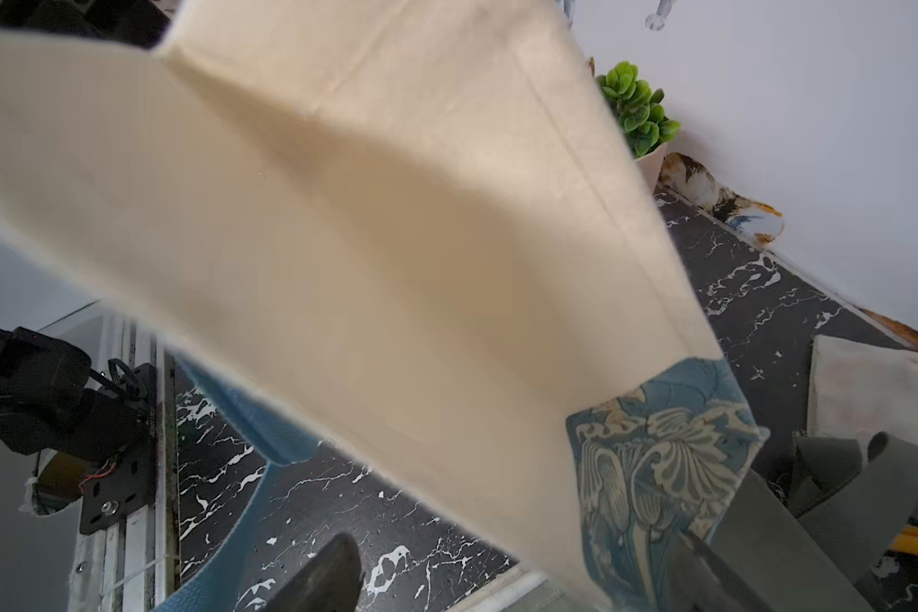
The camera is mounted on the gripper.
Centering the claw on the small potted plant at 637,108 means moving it 12.0cm right and 10.7cm up.
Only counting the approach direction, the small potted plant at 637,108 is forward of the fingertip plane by 37.6cm.
